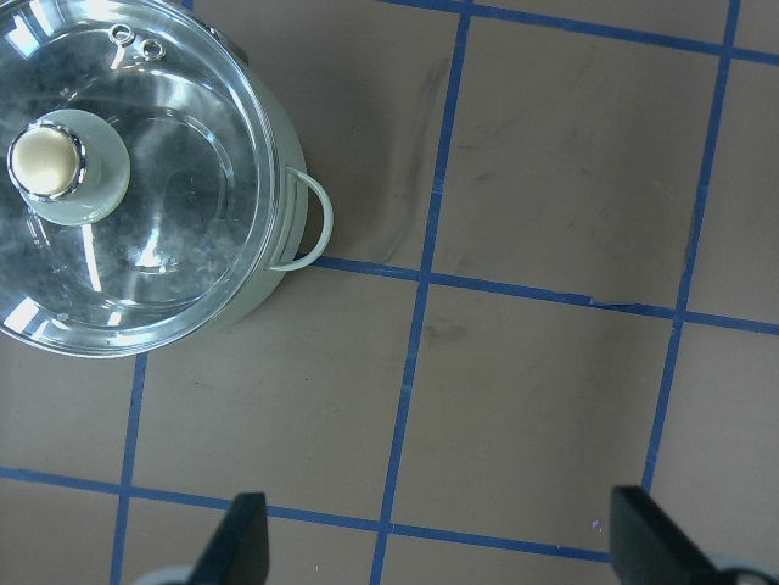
Going 20 in along the direction the fingers point: short of the lid @ [139, 183] still? (yes/no)

No

To grab the lid @ [139, 183], do I steer left or right? Reply in plain English.

Left.

How much do I need to move up or down, in my own frame, to center the gripper on the lid @ [139, 183], in inches? Reply in plain English.

Target offset 4.4 in up.

